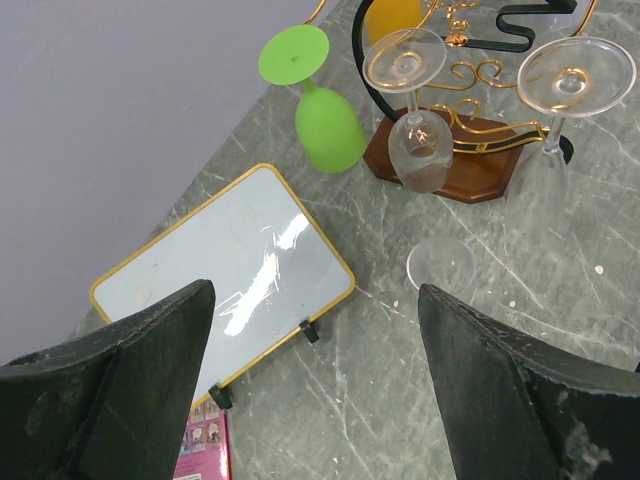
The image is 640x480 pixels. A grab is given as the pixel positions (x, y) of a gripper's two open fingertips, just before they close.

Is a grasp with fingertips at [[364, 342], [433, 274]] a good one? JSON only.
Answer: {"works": false, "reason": "slips"}

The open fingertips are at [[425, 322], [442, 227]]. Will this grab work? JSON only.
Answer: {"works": true}

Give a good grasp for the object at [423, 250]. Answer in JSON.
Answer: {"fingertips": [[398, 268], [490, 273]]}

